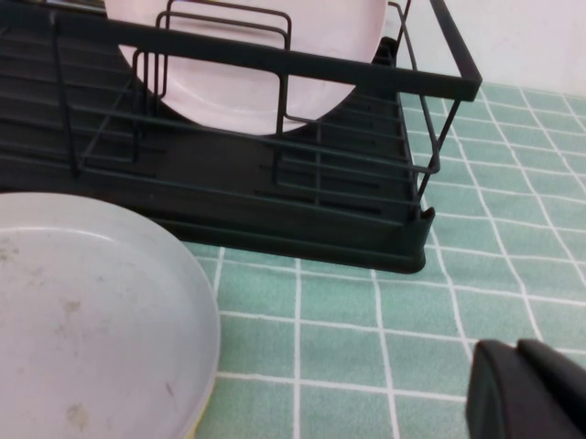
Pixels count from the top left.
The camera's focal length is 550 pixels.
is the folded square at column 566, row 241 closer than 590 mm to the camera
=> not visible
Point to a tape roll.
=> tape roll not found
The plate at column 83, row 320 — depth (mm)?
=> about 276 mm
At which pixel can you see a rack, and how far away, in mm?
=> column 302, row 69, 285 mm
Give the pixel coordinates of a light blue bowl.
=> not found
